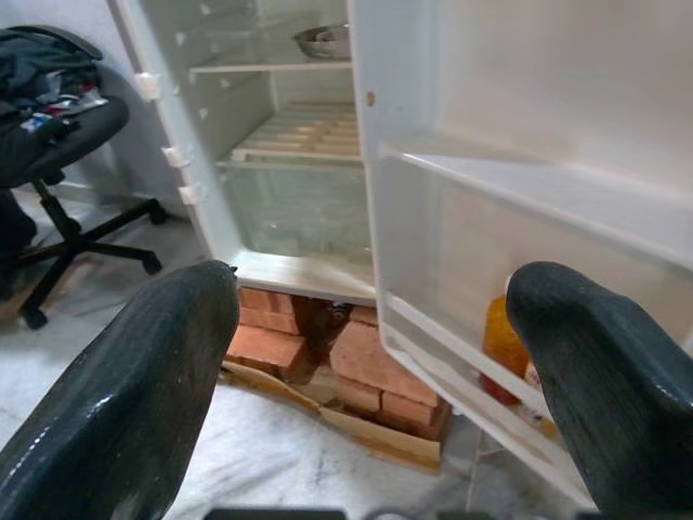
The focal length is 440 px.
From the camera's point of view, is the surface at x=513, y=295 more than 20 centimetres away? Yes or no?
no

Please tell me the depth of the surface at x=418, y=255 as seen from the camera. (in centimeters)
59.1 centimetres

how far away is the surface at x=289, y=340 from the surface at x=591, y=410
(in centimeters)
94.6 centimetres

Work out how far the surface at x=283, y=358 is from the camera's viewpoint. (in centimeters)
95.5 centimetres

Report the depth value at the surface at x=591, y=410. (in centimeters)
7.3 centimetres

